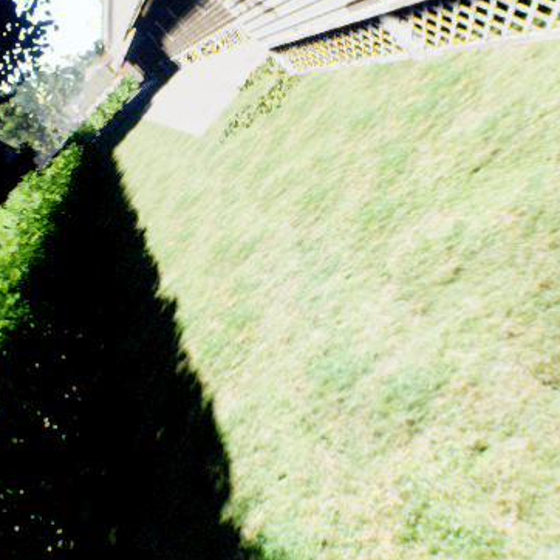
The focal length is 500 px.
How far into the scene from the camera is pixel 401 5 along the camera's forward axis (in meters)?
6.03

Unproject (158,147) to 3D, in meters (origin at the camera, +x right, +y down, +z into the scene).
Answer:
(-4.96, -5.41, 19.21)

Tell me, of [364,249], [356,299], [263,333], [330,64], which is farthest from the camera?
[330,64]

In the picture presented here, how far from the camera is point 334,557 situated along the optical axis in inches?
141

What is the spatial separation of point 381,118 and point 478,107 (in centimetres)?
170

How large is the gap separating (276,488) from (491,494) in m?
1.74

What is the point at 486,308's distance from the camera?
3.84 meters

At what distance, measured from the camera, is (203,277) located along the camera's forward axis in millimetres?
7865

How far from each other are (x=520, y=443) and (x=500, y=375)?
0.45 m

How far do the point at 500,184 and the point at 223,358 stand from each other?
11.5ft

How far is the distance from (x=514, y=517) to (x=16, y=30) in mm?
34560

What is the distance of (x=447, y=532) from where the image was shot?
10.4 feet

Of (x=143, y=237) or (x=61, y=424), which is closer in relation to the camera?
(x=61, y=424)

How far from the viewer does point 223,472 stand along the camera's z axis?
4.82 metres

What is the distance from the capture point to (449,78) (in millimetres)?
6196

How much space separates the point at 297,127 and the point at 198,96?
12.8 m

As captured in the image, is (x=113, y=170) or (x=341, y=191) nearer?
(x=341, y=191)

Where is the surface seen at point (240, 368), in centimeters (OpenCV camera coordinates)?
(-45, 93, 562)

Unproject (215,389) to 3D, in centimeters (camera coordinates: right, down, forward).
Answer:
(-74, 117, 572)

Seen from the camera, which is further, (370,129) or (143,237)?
(143,237)

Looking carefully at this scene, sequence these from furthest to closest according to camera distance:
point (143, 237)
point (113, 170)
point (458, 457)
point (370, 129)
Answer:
point (113, 170)
point (143, 237)
point (370, 129)
point (458, 457)

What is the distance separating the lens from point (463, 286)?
4.11 m

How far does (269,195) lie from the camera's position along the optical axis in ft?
26.2
